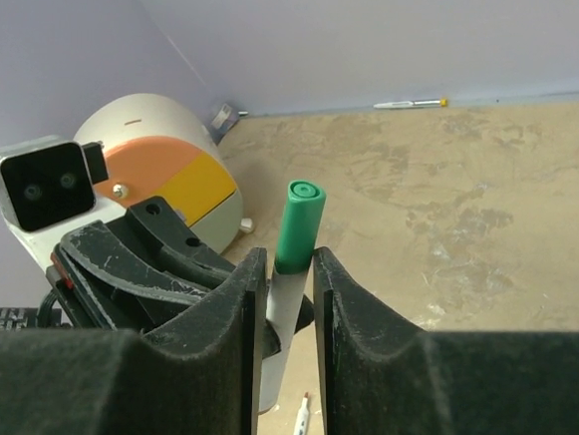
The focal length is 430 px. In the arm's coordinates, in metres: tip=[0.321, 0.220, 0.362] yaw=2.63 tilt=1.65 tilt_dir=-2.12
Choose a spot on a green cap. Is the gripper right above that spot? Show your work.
Green cap: at (308, 197)
Going straight down, the gripper lands: below the picture
Error right in the picture ≈ 0.020 m
Error up in the picture ≈ -0.001 m
Picture right, in the arm's axes = (cos(yaw), sin(yaw)) = (cos(2.63), sin(2.63)) = (-0.872, 0.490)
Picture up, in the arm's axes = (-sin(yaw), cos(yaw)) = (-0.490, -0.872)
Move = error right · picture right + error up · picture up = 0.020 · (-0.872, 0.490) + (-0.001) · (-0.490, -0.872) = (-0.017, 0.011) m
Goal = tip + move = (0.321, 0.220) + (-0.017, 0.011) = (0.304, 0.231) m
Length of the move = √((-0.017)² + 0.011²) = 0.02025 m
Lined up (within 0.02 m)? 0.02025 ≥ 0.02, so no
